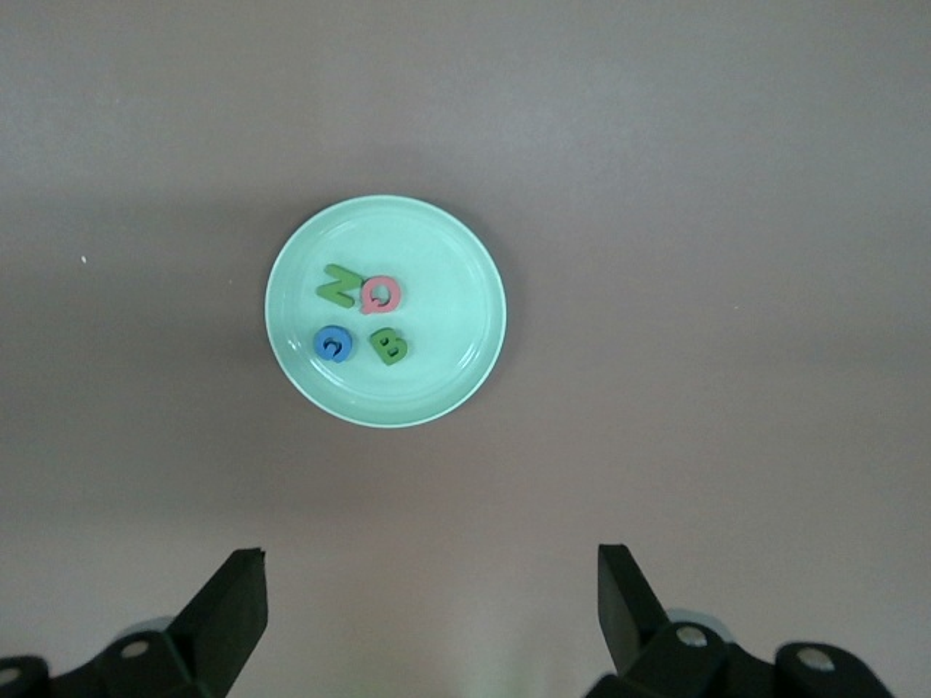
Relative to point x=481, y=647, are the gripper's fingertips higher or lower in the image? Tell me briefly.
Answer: In the image, the gripper's fingertips appear higher than point x=481, y=647.
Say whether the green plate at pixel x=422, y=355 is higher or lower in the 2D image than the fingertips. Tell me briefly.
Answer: The green plate at pixel x=422, y=355 is higher in the 2D image.
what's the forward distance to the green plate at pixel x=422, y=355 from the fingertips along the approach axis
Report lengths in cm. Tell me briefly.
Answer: Around 33.4 centimetres forward.
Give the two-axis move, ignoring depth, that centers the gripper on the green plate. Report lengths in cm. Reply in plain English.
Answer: 2.7 centimetres left and 1.8 centimetres up in the gripper's own frame.
